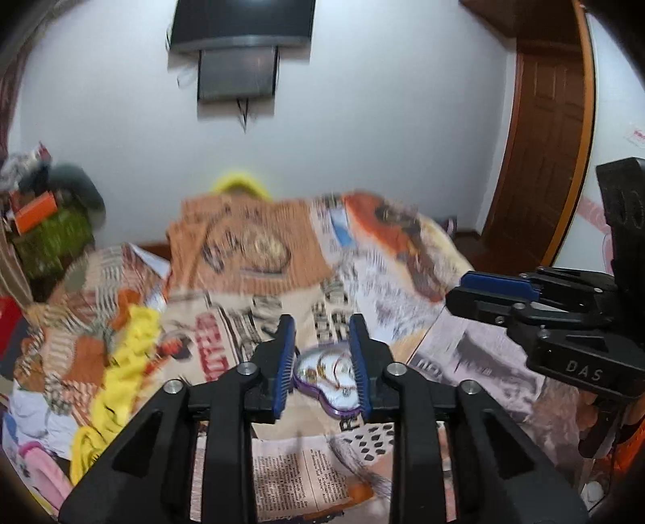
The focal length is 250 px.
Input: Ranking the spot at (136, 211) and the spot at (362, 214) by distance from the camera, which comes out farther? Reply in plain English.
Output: That's the spot at (136, 211).
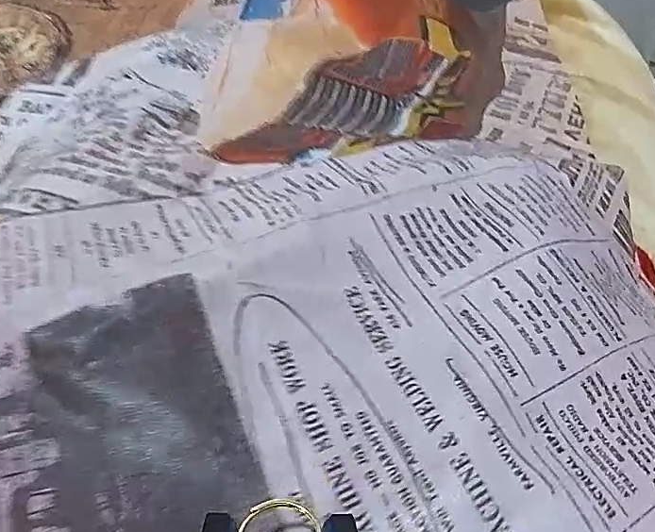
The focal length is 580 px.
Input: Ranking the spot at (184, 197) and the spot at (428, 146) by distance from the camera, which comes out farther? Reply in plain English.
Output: That's the spot at (428, 146).
